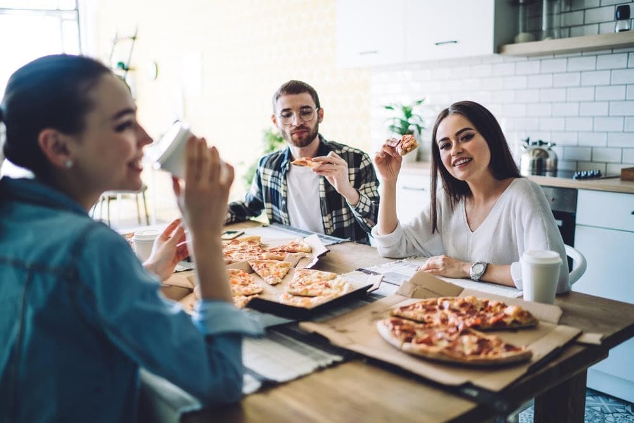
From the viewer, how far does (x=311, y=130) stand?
285cm

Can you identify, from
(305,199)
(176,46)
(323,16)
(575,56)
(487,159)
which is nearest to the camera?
(487,159)

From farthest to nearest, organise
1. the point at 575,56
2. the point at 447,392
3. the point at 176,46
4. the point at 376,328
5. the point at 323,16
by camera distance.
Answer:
1. the point at 176,46
2. the point at 323,16
3. the point at 575,56
4. the point at 376,328
5. the point at 447,392

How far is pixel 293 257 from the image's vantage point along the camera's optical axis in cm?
201

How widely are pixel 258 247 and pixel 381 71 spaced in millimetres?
2888

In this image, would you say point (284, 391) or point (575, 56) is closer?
point (284, 391)

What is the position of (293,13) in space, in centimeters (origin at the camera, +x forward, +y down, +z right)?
(546, -194, -23)

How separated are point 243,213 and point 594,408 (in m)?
1.99

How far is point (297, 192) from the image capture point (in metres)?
2.93

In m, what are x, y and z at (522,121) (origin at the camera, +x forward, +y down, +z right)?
(3.85, -0.62, 1.41)

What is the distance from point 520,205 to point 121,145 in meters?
1.38

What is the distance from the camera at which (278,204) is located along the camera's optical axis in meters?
2.94

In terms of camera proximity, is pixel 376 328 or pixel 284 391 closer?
pixel 284 391

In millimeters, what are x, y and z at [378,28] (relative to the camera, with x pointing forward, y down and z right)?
(4172, -1364, 457)

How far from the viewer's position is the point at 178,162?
3.78ft

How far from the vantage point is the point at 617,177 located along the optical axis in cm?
325

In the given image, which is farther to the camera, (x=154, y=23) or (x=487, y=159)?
(x=154, y=23)

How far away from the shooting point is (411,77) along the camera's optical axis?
14.6 ft

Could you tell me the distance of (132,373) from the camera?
0.98 meters

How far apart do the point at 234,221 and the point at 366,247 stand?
829 mm

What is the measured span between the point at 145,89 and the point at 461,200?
7.30 meters

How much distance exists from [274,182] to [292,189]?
10 centimetres

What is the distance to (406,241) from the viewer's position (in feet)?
6.96
